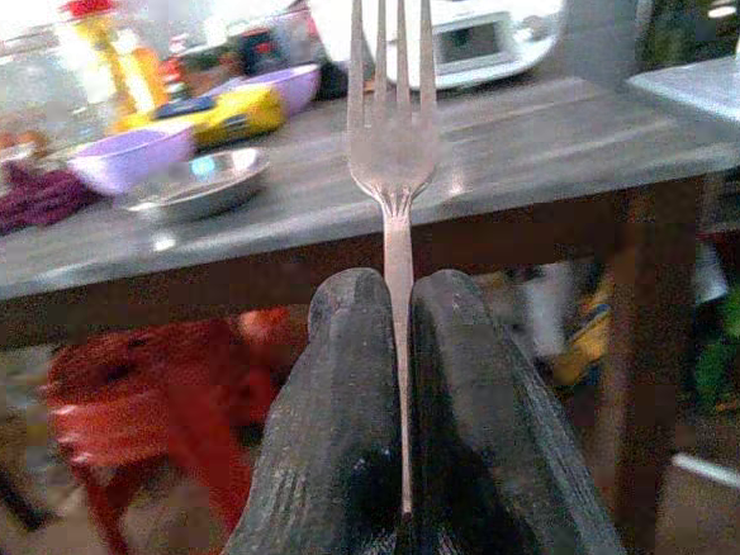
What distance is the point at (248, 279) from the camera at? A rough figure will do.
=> approx. 17 inches
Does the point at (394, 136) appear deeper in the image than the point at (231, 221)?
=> nope
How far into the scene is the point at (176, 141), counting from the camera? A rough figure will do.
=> approx. 23 inches
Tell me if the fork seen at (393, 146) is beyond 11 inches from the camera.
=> nope
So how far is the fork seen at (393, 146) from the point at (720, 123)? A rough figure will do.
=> approx. 18 inches
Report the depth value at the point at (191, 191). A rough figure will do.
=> approx. 21 inches
